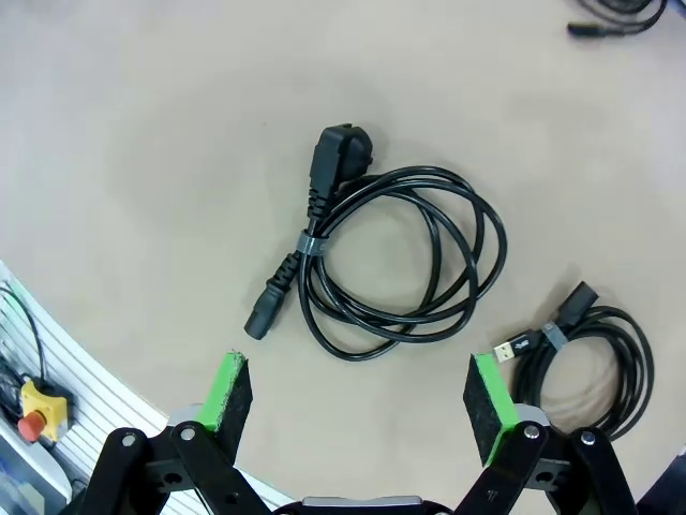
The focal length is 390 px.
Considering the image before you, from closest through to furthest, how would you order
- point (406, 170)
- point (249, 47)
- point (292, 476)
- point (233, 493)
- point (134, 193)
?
point (233, 493) → point (406, 170) → point (249, 47) → point (134, 193) → point (292, 476)

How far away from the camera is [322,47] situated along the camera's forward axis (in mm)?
254

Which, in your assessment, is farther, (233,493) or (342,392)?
(342,392)

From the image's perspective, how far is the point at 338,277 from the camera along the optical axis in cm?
27.6

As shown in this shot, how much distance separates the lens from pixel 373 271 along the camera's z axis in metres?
0.273

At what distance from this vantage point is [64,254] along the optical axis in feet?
0.976

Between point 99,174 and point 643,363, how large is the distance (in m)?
0.498

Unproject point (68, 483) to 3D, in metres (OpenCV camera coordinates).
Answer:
(-0.493, 0.386, 0.484)

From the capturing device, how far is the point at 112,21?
0.263m

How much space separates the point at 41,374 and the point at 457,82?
71.3 centimetres

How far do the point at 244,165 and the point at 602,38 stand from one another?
1.029 feet

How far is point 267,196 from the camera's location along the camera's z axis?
273 millimetres

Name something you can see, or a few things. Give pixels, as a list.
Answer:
- smaller coiled USB cable [549, 337]

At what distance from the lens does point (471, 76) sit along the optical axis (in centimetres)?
24.7

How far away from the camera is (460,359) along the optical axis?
0.905 ft

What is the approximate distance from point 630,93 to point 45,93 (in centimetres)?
54.2

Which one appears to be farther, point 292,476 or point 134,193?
point 292,476

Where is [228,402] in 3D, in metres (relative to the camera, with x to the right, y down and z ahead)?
(-0.035, 0.042, 0.110)
